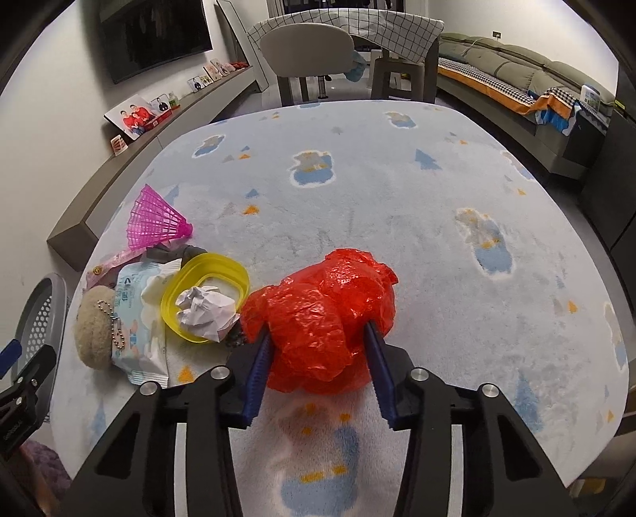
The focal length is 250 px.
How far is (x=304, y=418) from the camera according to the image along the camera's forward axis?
131 millimetres

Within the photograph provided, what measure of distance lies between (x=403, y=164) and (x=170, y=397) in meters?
0.318

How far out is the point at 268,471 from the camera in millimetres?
111

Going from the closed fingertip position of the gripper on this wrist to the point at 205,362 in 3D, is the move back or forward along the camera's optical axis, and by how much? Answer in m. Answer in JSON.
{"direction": "forward", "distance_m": 0.027}

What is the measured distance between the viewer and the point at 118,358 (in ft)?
0.437

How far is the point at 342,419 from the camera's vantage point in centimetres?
12.9

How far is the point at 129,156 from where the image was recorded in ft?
2.102

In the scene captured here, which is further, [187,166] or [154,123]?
[154,123]

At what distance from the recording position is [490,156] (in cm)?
28.9

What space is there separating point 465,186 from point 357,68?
92.8 cm

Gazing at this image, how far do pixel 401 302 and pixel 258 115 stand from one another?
1.615 feet

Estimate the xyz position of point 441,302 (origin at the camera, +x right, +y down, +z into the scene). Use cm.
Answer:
(9.2, 2.3, 16.6)

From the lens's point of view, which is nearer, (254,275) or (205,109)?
(254,275)

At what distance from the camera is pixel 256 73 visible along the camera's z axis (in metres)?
2.179

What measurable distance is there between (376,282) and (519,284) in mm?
156

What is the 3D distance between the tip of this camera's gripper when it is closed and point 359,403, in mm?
51

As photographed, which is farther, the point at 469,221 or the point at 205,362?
the point at 469,221

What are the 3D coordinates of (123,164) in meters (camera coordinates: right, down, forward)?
(-0.704, -0.383, 0.601)

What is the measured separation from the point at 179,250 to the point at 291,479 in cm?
20.4

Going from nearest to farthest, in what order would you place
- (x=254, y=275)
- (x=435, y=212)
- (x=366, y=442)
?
(x=366, y=442) < (x=254, y=275) < (x=435, y=212)

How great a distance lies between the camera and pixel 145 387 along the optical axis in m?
0.062

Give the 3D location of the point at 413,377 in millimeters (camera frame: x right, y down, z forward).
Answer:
(32, 36, 73)

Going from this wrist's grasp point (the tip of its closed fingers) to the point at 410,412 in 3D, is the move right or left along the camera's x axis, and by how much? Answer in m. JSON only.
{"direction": "right", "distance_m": 0.027}

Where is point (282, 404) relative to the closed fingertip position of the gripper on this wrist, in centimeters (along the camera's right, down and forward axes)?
(-2.4, 4.8, 0.8)

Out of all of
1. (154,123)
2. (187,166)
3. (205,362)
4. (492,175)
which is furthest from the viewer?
(154,123)

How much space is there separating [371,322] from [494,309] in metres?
0.122

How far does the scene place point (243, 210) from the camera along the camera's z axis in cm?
24.7
